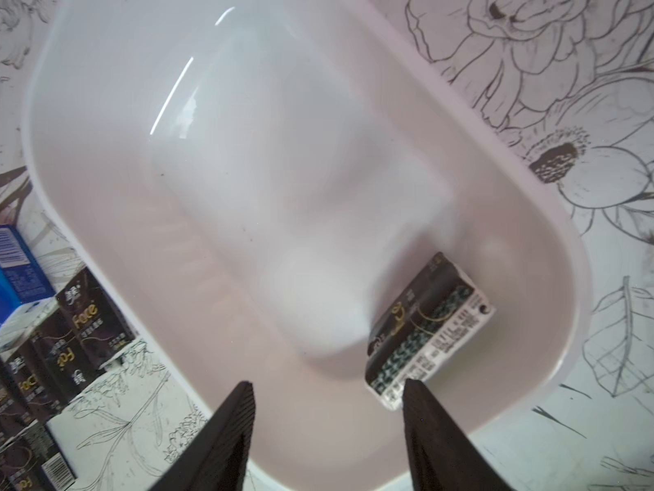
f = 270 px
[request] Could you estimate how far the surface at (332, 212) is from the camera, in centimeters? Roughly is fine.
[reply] Approximately 17 cm.
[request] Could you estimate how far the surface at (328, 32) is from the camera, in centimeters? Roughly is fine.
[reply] Approximately 15 cm.
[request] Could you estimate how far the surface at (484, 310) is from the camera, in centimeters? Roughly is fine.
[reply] Approximately 11 cm.
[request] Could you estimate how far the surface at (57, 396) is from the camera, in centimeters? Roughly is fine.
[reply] Approximately 23 cm.
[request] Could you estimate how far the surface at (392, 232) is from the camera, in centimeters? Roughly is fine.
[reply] Approximately 16 cm.
